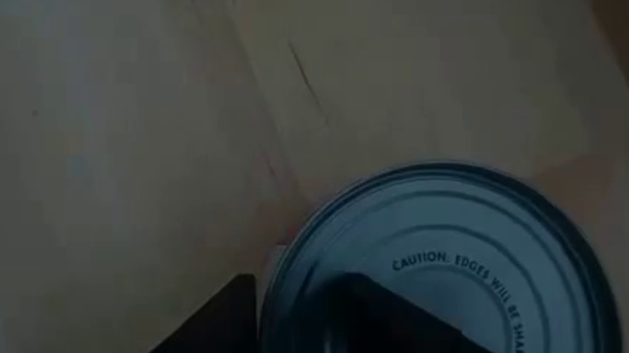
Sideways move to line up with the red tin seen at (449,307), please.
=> right 3.3 cm
